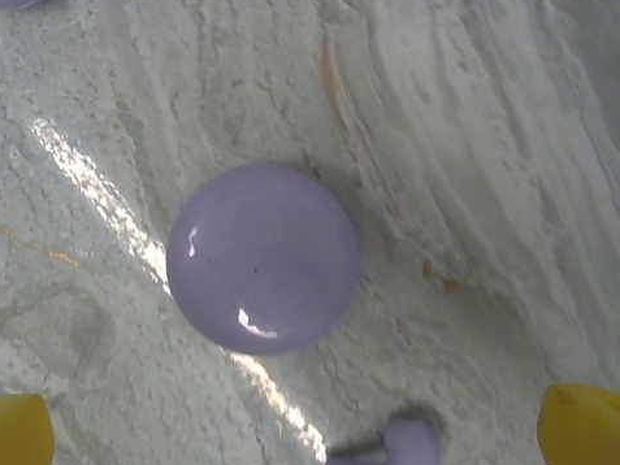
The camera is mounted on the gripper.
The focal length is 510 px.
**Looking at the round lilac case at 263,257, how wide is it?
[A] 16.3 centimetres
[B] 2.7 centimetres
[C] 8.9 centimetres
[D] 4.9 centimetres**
[D]

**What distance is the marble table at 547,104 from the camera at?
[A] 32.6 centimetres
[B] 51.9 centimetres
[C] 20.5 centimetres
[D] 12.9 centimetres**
[D]

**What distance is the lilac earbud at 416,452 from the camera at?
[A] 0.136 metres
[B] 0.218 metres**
[A]

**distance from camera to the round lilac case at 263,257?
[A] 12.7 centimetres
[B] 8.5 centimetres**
[A]

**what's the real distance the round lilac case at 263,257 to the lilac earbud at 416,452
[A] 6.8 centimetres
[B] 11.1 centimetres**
[A]

